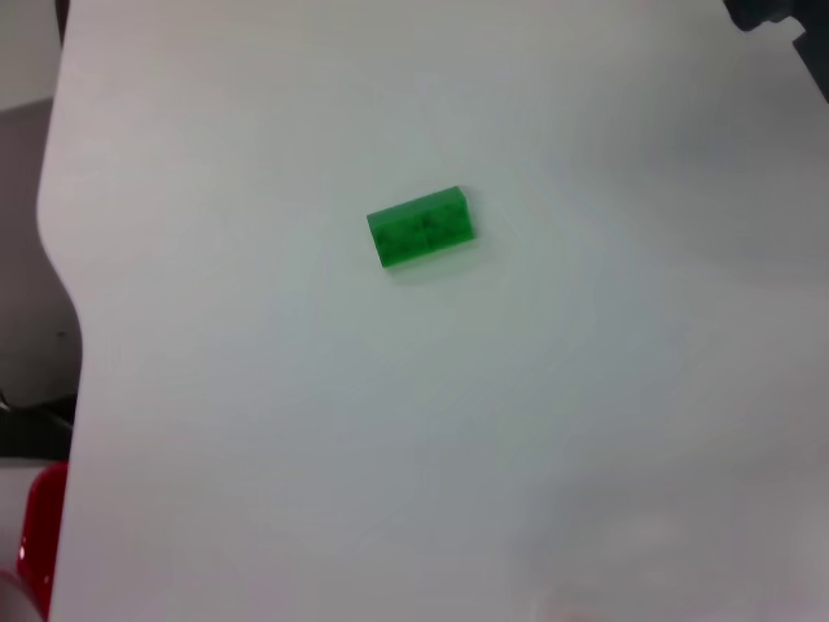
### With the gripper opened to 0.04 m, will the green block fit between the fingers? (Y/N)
Y

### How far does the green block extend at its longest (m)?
0.03 m

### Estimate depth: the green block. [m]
0.25 m

